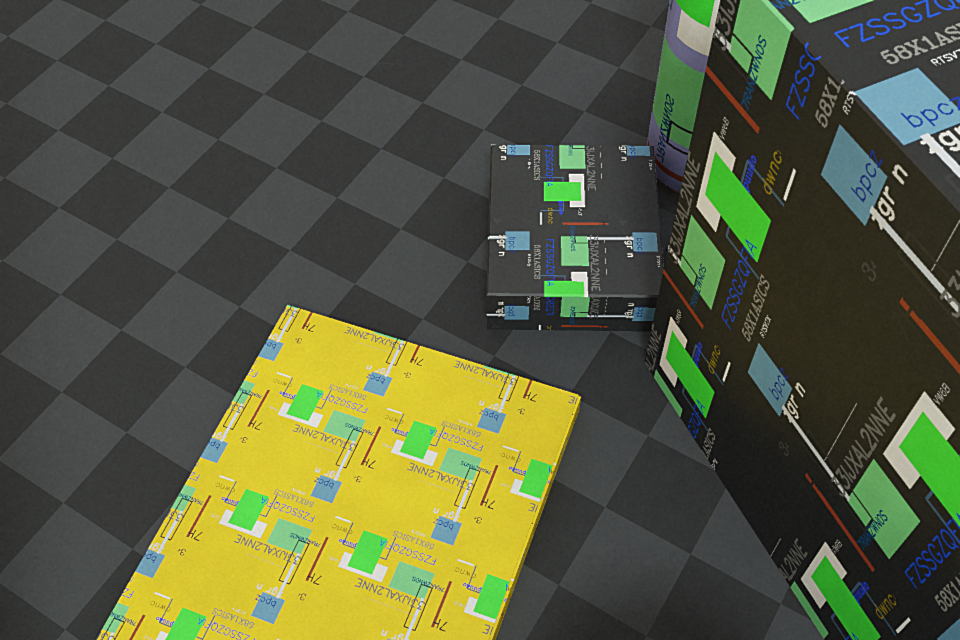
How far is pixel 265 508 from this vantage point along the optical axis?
16.12 inches

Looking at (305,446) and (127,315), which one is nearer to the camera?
(305,446)

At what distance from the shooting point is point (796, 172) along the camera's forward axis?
0.957ft

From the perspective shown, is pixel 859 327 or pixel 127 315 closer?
pixel 859 327

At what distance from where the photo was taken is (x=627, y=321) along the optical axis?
1.504 ft

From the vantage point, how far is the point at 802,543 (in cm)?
37.6

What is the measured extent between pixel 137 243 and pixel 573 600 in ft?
0.856

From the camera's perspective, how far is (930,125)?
0.821 feet

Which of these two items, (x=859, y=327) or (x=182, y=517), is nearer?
(x=859, y=327)

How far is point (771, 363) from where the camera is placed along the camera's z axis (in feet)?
1.138

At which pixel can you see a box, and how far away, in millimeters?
(573, 238), 460 millimeters

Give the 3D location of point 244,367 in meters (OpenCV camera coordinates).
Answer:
(-0.102, 0.021, 0.459)

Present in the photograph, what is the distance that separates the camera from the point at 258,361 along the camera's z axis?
1.465 ft

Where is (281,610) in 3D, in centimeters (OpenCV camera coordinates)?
(-7.2, 10.6, 38.7)

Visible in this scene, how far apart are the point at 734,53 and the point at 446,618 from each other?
0.219 metres

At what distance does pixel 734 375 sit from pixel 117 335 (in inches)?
10.54

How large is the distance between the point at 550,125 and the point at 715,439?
0.197 m

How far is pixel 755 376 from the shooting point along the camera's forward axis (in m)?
0.361
